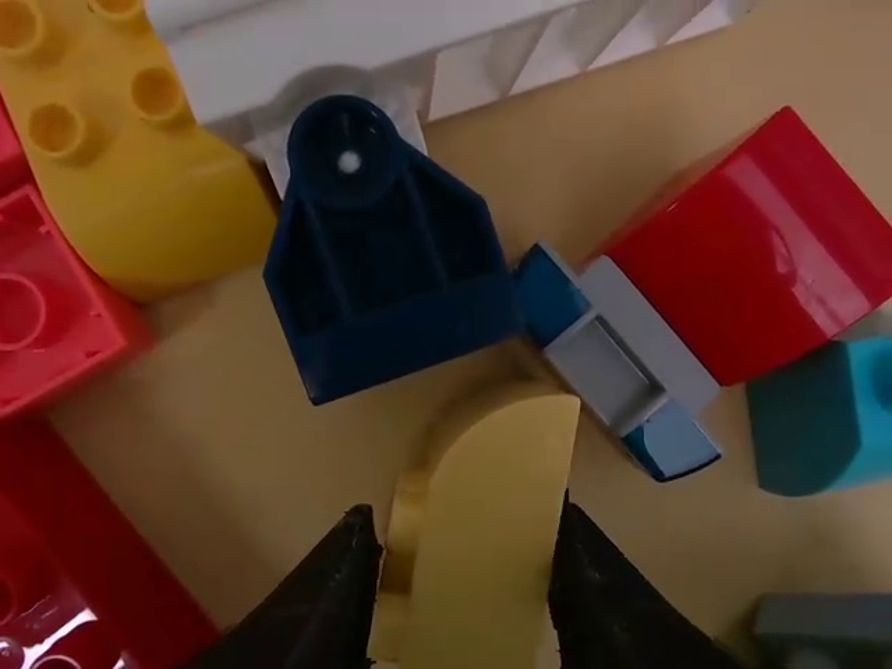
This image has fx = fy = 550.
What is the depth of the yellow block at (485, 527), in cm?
8.2
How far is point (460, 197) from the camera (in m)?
0.07
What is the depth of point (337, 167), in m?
0.07
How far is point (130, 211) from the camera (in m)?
0.09
